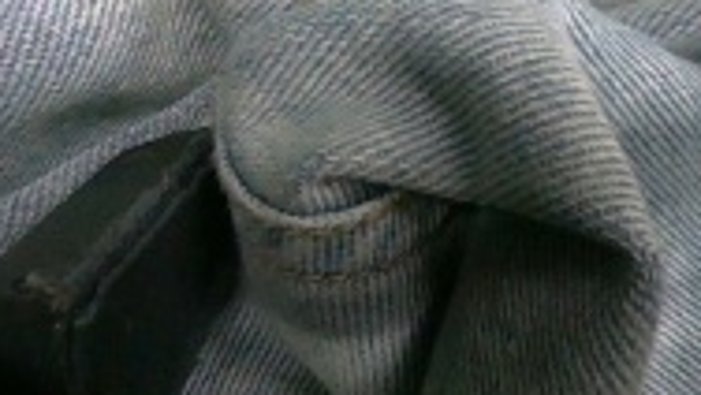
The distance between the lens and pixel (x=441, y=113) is 75 mm.
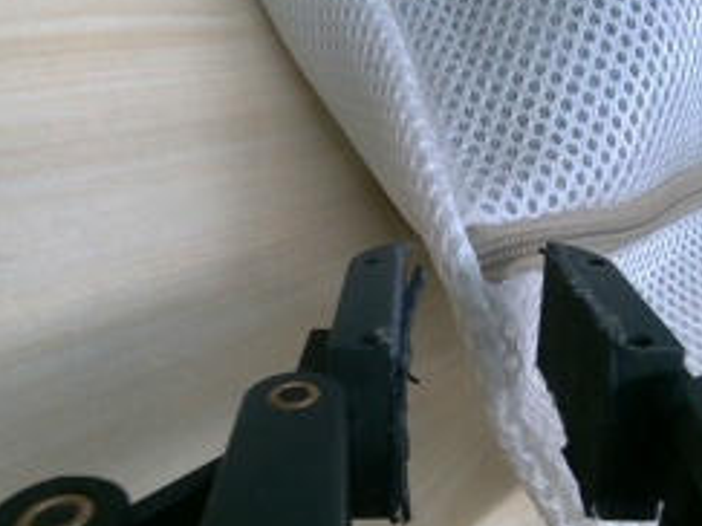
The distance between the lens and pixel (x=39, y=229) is 146 mm.
